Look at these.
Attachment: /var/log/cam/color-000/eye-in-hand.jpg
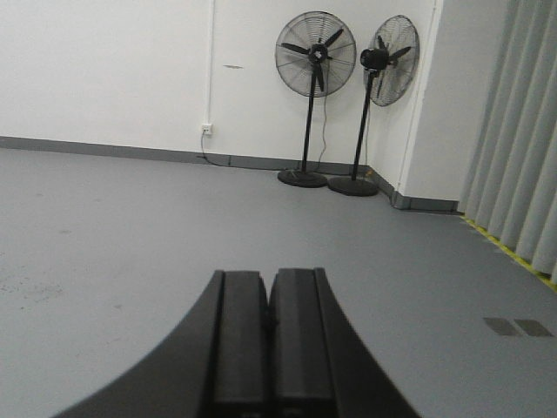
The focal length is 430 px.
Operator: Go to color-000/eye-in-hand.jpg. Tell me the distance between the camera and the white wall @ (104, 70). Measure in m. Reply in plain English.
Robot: Seen from the camera, the white wall @ (104, 70) lies at a depth of 3.32 m.
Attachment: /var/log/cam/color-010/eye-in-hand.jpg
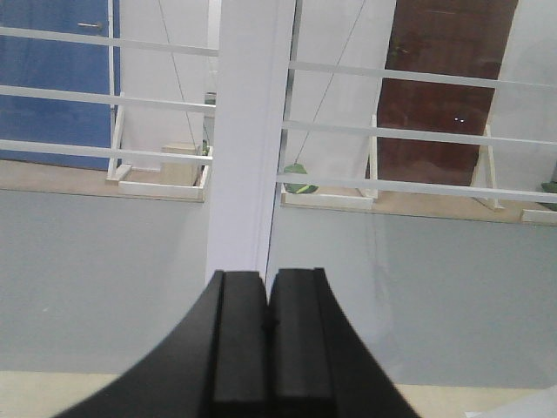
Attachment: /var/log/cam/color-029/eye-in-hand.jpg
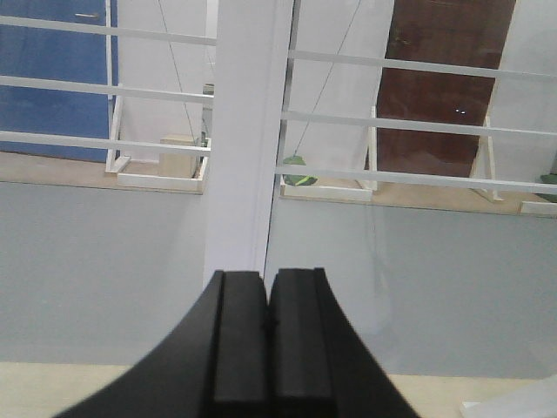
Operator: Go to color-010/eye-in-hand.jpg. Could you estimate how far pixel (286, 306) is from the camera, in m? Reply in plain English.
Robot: Pixel (286, 306) has a depth from the camera of 0.09 m.
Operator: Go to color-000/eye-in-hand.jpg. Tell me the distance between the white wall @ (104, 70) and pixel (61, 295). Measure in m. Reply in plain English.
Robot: The direct distance between the white wall @ (104, 70) and pixel (61, 295) works out to 2.15 m.
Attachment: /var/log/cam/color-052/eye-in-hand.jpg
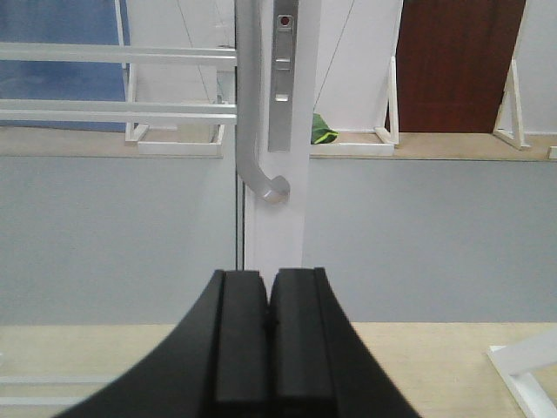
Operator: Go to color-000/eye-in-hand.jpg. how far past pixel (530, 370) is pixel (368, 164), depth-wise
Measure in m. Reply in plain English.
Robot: The difference in camera distance, pixel (368, 164) minus pixel (530, 370), is 2.08 m.
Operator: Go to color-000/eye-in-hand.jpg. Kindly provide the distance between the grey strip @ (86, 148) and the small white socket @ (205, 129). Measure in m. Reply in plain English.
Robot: The grey strip @ (86, 148) and the small white socket @ (205, 129) sit about 0.98 m from each other.
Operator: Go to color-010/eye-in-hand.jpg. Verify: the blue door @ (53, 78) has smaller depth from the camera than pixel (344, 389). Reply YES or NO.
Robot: NO
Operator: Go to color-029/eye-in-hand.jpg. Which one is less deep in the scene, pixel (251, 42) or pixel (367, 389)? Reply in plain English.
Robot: Looking at pixel (251, 42) and pixel (367, 389), what sits nearer the lens is pixel (367, 389).
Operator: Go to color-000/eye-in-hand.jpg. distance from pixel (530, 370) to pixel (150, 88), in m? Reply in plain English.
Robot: The 3D distance between pixel (530, 370) and pixel (150, 88) comes to 2.97 m.
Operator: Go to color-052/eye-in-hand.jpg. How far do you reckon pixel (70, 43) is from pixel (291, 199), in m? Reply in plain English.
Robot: The vector from pixel (70, 43) to pixel (291, 199) has a length of 0.31 m.
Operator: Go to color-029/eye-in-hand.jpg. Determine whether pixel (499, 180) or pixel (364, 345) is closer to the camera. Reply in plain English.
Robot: Between pixel (364, 345) and pixel (499, 180), the nearer to the camera turns out to be pixel (364, 345).
